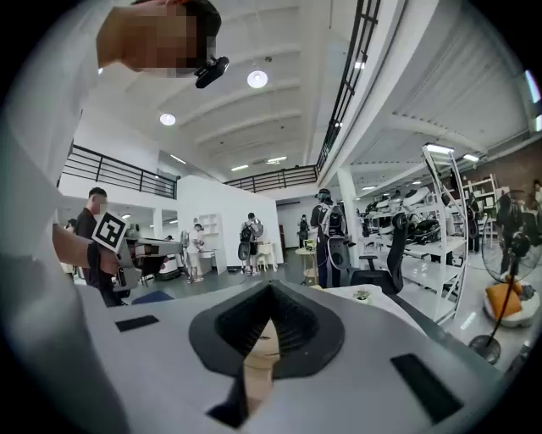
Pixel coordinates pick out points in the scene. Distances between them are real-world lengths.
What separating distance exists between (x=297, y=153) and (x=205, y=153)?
553.3 centimetres

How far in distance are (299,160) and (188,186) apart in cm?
645.4

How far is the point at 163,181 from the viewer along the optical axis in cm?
441.8

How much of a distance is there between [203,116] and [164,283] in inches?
243.36

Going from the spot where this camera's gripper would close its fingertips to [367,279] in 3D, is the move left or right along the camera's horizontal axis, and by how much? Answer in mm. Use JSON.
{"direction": "right", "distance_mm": 914}

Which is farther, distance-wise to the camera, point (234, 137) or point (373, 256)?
point (234, 137)

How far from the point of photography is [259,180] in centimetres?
548.8

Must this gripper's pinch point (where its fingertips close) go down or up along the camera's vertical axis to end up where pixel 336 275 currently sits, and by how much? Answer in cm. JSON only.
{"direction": "down", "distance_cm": 85.5}

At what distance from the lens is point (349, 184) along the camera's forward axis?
2.57m

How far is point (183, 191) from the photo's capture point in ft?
14.11

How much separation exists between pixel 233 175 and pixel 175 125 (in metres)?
4.80

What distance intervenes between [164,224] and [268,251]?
605.7cm

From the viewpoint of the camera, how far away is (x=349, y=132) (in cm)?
178.8

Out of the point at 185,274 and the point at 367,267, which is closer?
the point at 367,267

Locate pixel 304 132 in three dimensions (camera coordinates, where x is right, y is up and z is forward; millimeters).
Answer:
(1516, 4140, 5338)

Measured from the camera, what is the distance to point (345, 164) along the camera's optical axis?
2.46m

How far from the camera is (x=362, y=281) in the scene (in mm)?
1072

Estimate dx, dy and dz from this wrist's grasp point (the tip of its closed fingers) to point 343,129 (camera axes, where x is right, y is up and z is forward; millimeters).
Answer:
(1244, 1633, 1698)

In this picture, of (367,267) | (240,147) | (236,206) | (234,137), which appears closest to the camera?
(367,267)

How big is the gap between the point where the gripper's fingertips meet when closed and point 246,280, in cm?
321.0

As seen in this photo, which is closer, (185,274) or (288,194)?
(185,274)

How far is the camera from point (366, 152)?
2.40 m

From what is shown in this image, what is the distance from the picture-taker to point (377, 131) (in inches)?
53.70

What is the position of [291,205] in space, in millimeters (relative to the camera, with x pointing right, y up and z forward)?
(881, 650, 5825)

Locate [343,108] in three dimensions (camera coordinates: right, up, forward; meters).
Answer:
(1.573, 2.463, 2.110)

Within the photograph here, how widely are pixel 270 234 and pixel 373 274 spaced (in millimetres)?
2967

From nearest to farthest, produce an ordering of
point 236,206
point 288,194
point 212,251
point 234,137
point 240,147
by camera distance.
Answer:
point 212,251 → point 236,206 → point 288,194 → point 234,137 → point 240,147
